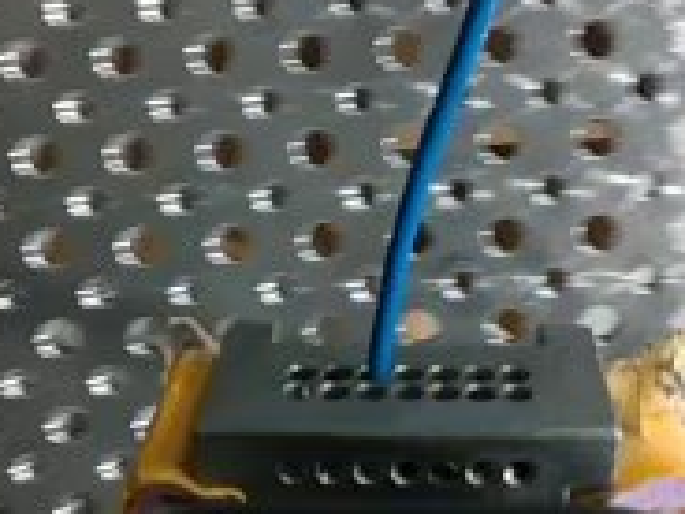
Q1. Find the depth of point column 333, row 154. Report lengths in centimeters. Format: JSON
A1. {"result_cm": 24.5}

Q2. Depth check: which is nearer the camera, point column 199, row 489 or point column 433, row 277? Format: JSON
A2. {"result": "point column 199, row 489"}

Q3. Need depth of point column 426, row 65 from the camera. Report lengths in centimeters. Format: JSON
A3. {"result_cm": 24.1}

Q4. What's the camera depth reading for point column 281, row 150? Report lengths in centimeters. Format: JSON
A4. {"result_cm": 24.6}

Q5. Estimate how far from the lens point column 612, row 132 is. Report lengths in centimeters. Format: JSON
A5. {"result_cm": 24.0}

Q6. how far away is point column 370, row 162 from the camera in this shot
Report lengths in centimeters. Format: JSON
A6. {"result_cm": 24.4}

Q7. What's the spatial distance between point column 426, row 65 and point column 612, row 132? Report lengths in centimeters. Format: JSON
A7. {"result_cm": 4.3}

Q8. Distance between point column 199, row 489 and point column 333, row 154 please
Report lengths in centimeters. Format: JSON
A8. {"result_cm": 13.6}

